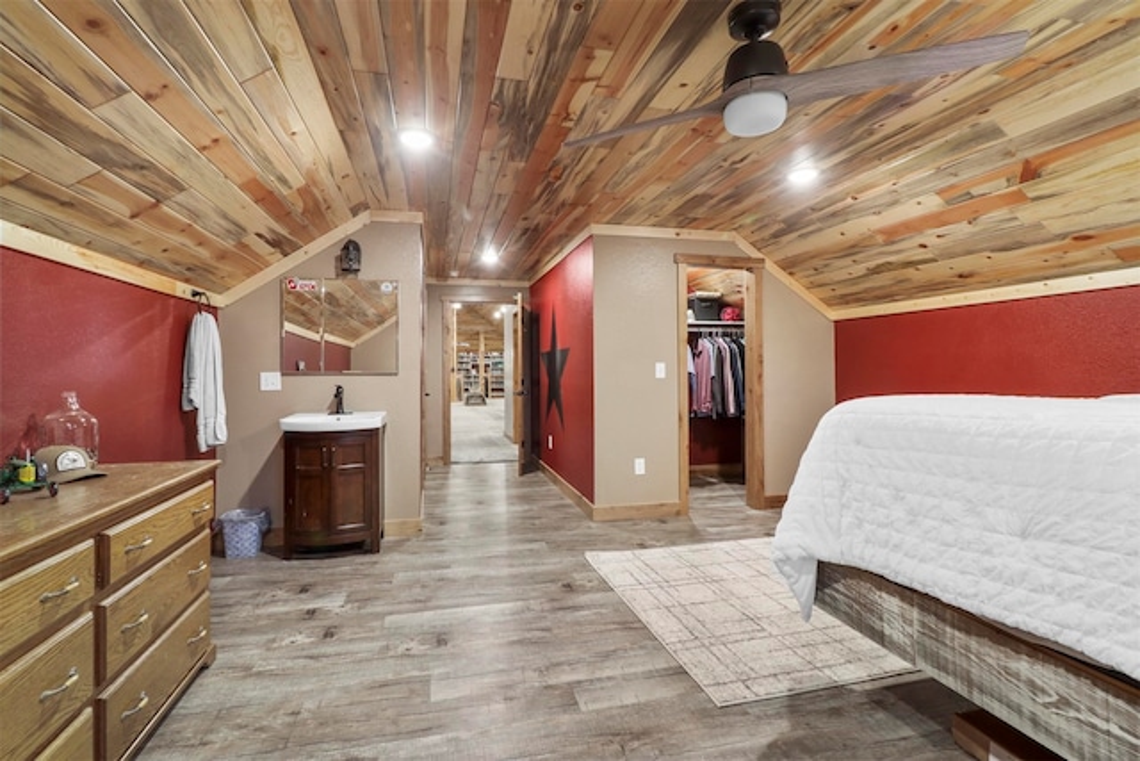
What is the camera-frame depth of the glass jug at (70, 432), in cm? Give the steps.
Opposite edges: (64, 391), (95, 463)
Physical size across the view ≈ 31.3 cm
Size in the image = √((95 - 64)² + (463 - 391)²) = 78 px
Focal length ≈ 500 px
Distance from the camera = focal length × physical size / size in the image = 500 × 31.3 / 78 = 200.6 cm
